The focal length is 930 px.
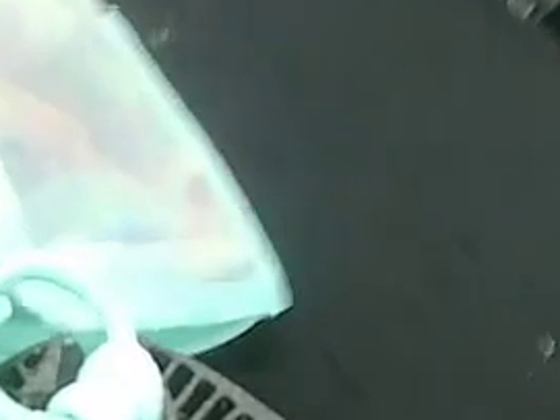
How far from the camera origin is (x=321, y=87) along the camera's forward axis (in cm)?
36.3

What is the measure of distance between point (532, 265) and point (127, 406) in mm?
273

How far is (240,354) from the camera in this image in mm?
281

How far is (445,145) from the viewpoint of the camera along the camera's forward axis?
0.373 meters

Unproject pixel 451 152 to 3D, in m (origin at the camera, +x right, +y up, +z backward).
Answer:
(0.067, 0.022, -0.372)

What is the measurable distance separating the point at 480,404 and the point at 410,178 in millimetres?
89

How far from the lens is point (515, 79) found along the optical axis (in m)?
0.415

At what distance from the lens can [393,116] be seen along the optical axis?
37.0 centimetres

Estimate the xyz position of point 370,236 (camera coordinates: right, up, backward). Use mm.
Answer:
(32, -10, -330)

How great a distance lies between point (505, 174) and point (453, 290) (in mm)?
68

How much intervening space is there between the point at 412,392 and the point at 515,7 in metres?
0.219

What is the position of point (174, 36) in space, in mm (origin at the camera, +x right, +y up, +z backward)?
(-39, 65, -347)

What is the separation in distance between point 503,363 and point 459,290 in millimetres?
29

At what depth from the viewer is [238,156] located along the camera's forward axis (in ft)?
1.071

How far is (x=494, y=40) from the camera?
0.424 m

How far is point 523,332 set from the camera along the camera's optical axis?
334 millimetres

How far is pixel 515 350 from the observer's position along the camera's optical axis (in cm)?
32.8
